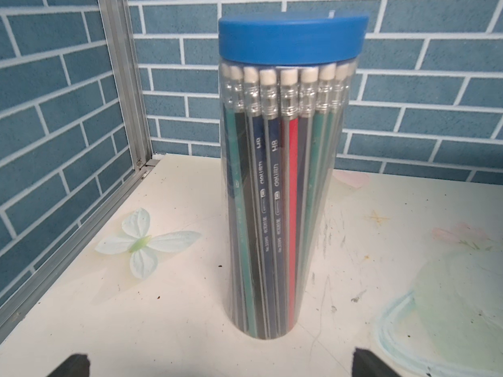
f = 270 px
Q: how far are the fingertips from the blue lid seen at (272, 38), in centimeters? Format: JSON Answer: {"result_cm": 11.2}
